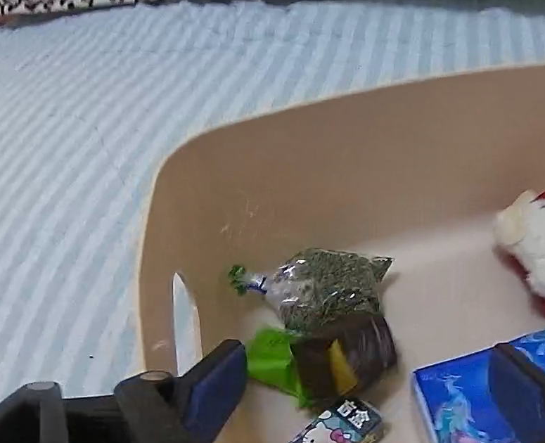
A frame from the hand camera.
The photo places the surface at (524, 275) at a depth of 0.296 meters.
Of the surface at (109, 309) and the surface at (64, 411), the more distant from the viewpoint is the surface at (109, 309).
From the lens, the surface at (107, 330) is about 0.318 meters away.
Between the surface at (245, 270) and the surface at (418, 68), the object deeper in the scene is the surface at (418, 68).
The estimated depth of the surface at (0, 325) from the camera is 0.332 meters.
